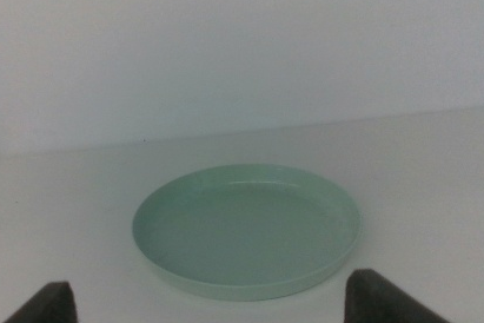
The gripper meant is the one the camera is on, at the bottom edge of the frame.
**Distance from the end of the fingers to the mint green bowl at pixel (247,226), please. A rough figure will do. Say it as you would aloud.**
Thirty-five centimetres

